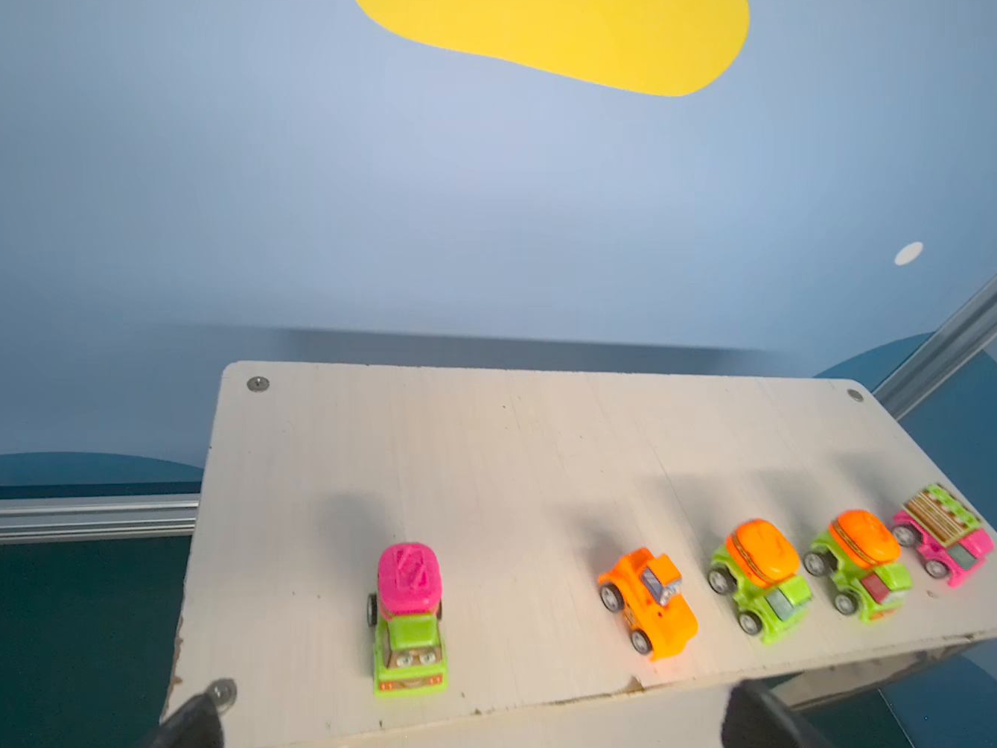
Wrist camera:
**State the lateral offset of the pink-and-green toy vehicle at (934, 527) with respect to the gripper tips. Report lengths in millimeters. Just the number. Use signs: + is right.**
276

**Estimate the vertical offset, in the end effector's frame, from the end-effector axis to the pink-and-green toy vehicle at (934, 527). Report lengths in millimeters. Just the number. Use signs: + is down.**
94

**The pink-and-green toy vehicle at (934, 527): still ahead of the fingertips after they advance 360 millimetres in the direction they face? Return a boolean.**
False

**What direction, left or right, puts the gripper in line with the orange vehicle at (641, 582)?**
right

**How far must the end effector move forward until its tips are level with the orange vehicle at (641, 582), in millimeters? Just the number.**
112

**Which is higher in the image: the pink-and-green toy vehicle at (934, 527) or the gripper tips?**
The pink-and-green toy vehicle at (934, 527)

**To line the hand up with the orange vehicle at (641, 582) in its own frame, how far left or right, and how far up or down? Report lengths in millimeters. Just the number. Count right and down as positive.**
[81, 76]

